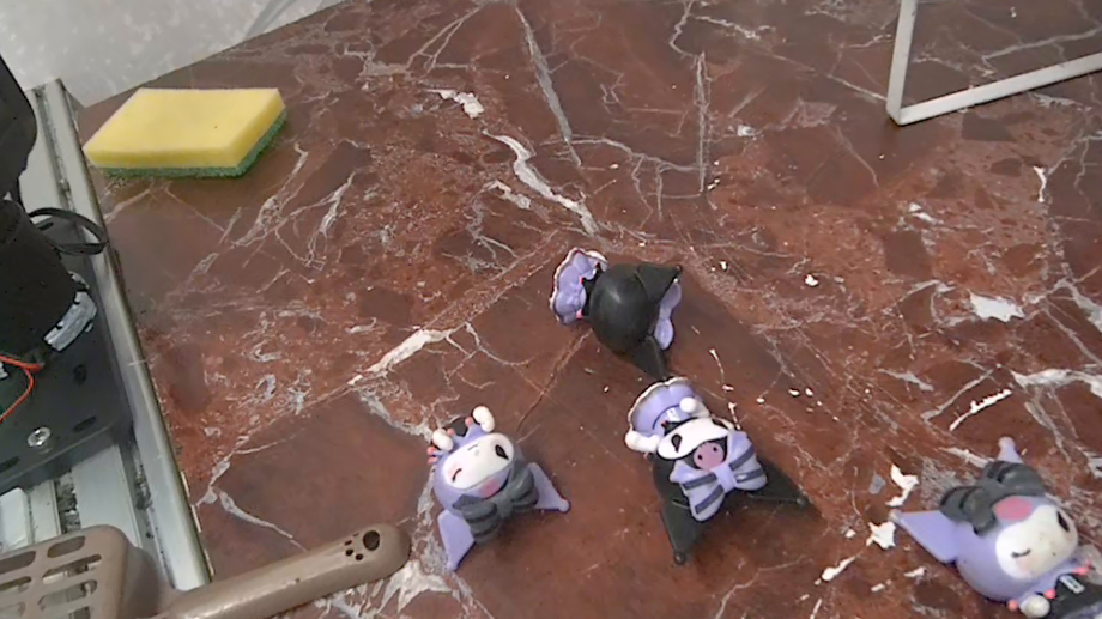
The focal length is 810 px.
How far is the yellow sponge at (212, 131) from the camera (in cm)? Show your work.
Real size: about 12.9 cm
Opposite edges: (93, 133), (278, 131)
Size in pixels = sqrt((278 - 93)^2 + (133 - 131)^2) = 185 px
Distance from the camera = focal length * real size / size in pixels = 810 * 12.9 / 185 = 56.5 cm
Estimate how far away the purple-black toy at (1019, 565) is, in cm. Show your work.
Real size: about 3.5 cm
Opposite edges: (983, 594), (1073, 524)
Size in pixels = sqrt((1073 - 983)^2 + (594 - 524)^2) = 114 px
Distance from the camera = focal length * real size / size in pixels = 810 * 3.5 / 114 = 24.9 cm
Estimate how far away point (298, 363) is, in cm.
40.3
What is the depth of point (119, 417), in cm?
38.1
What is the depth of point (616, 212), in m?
0.44
